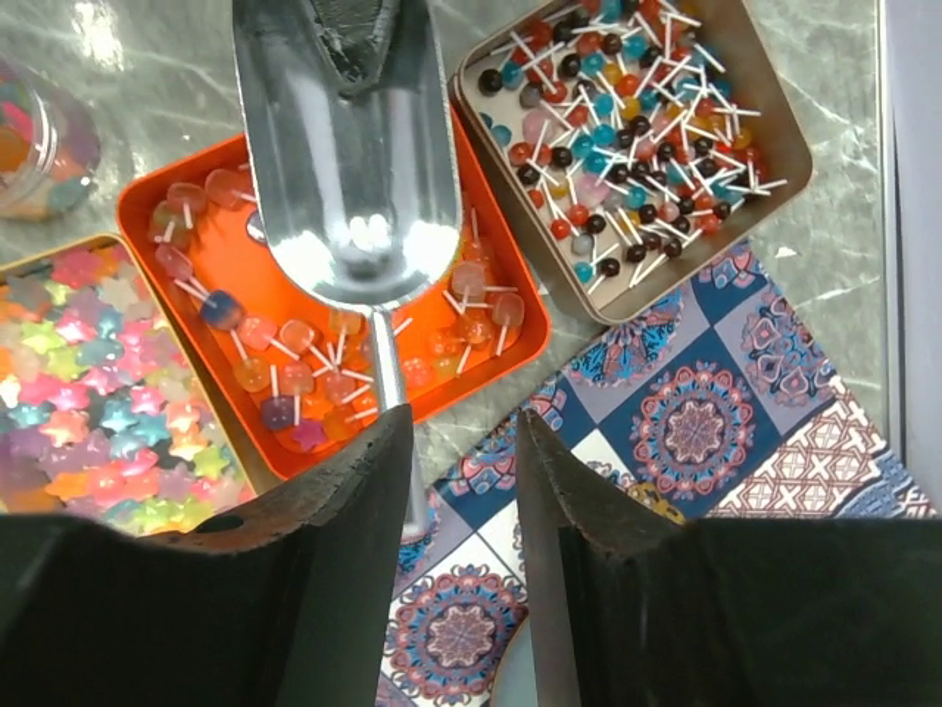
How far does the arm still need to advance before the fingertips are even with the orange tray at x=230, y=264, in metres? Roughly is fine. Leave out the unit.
0.18
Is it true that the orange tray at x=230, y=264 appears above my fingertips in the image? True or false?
True
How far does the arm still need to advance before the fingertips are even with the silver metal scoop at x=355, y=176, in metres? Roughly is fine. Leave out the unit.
0.07
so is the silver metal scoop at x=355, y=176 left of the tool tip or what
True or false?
True
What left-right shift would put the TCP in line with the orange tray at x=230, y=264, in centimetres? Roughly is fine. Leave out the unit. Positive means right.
-15
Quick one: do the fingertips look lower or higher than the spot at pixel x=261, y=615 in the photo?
Higher
